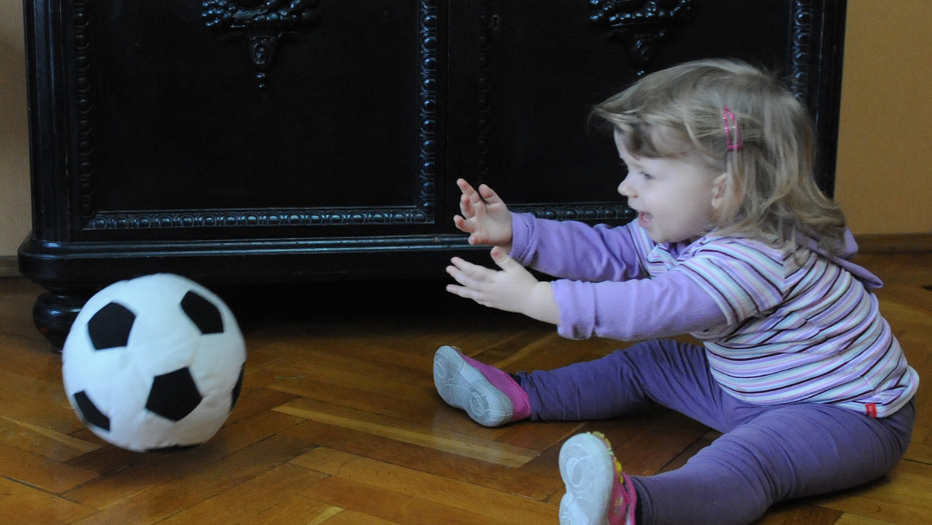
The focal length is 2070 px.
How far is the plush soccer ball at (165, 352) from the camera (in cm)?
208.7
